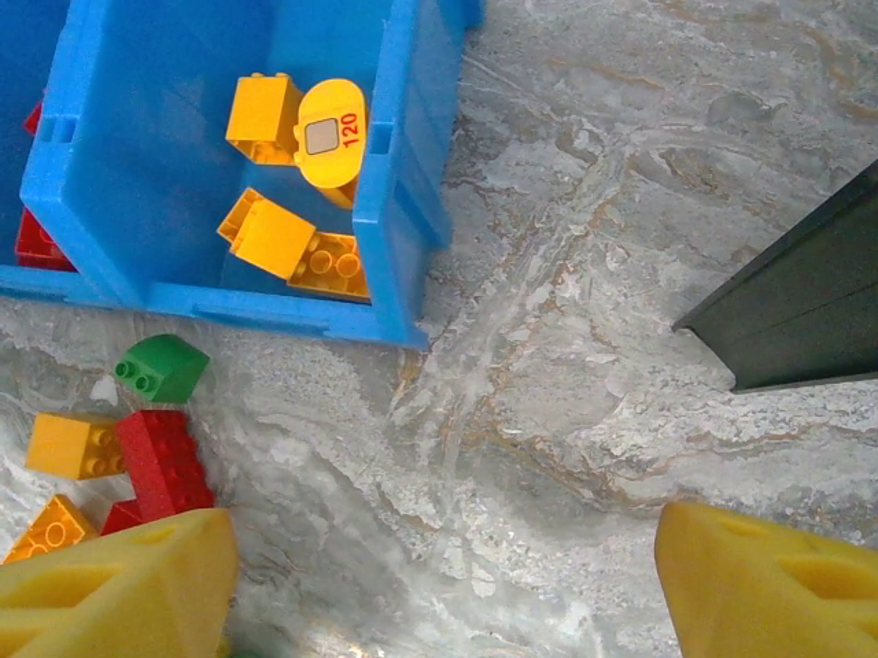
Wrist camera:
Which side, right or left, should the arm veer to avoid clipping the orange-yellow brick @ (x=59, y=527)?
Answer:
Right.
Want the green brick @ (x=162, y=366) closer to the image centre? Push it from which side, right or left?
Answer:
Left.
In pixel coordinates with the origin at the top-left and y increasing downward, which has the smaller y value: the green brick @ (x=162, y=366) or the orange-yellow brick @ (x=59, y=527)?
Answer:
The green brick.
